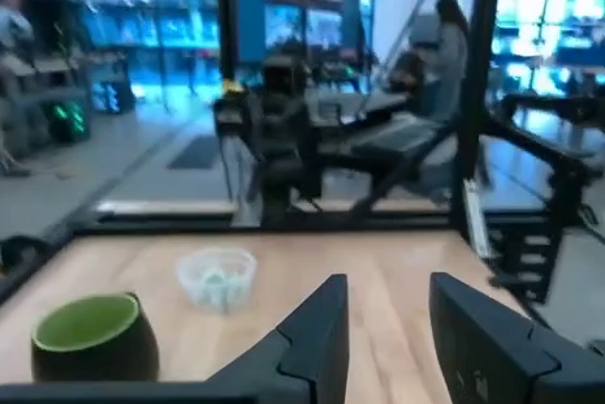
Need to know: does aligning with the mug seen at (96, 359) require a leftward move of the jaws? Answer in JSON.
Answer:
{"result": true}
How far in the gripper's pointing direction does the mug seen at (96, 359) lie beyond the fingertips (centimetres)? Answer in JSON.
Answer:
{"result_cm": 19.2}
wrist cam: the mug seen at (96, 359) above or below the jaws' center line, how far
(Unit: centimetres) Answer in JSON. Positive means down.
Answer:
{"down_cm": 18.1}
